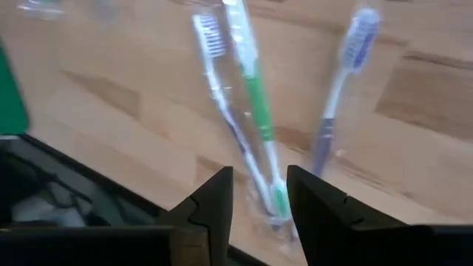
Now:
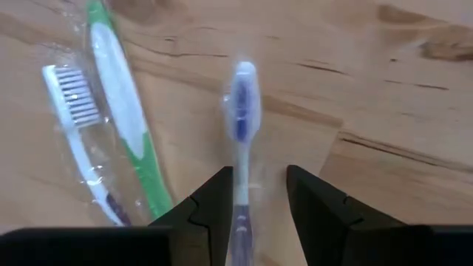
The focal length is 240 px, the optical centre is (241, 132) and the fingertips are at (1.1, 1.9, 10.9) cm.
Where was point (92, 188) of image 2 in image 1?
[218, 98]
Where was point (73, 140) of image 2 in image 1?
[210, 65]
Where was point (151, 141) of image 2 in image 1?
[260, 65]
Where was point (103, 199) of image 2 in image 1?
[224, 107]
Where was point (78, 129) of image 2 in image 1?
[213, 57]
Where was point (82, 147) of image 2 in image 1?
[213, 69]
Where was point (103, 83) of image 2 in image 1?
[232, 24]
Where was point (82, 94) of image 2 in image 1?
[216, 34]
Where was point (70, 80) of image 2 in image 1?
[209, 24]
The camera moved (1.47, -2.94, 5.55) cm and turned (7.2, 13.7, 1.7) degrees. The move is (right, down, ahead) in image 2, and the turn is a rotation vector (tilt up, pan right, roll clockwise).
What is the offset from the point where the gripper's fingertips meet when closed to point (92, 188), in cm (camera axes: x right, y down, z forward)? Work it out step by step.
Match in image 1: (218, 98)
Lens distortion: small
Corrected for the turn = (218, 98) rotated by (-7.2, -13.7, -1.7) degrees = (157, 129)
Disparity in x = 157 - 92 = 65 px
Pixels from centre = 157 - 241 = -84 px
Depth = (focal length × move right - pixels from centre × move ahead) / disparity = (240 × 1.47 - (-84) × 5.55) / 65 = (352.8 - (-466.2)) / 65 = 819 / 65 = 12.6 cm
Right of the camera = (x - centre x) × depth / focal length = (92 - 241) × 12.6 / 240 = -7.8 cm
Down from the camera = (y - centre y) × depth / focal length = (188 - 132) × 12.6 / 240 = 2.9 cm
From the fingertips = (right, down, depth) - fingertips = (-7.8, 2.9, 12.6) - (1.1, 1.9, 10.9) = (-8.9, 1.0, 1.7) cm
Would closing now pinch that exact spot? no
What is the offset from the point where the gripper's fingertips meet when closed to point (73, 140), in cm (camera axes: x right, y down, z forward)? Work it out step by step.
Match in image 1: (210, 65)
Lens distortion: small
Corrected for the turn = (210, 65) rotated by (-7.2, -13.7, -1.7) degrees = (149, 95)
Disparity in x = 149 - 73 = 76 px
Pixels from centre = 149 - 241 = -92 px
Depth = (focal length × move right - pixels from centre × move ahead) / disparity = (240 × 1.47 - (-92) × 5.55) / 76 = (352.8 - (-510.6)) / 76 = 863.4 / 76 = 11.4 cm
Right of the camera = (x - centre x) × depth / focal length = (73 - 241) × 11.4 / 240 = -8.0 cm
Down from the camera = (y - centre y) × depth / focal length = (140 - 132) × 11.4 / 240 = 0.4 cm
From the fingertips = (right, down, depth) - fingertips = (-8.0, 0.4, 11.4) - (1.1, 1.9, 10.9) = (-9.1, -1.5, 0.5) cm
Would closing now pinch that exact spot? no
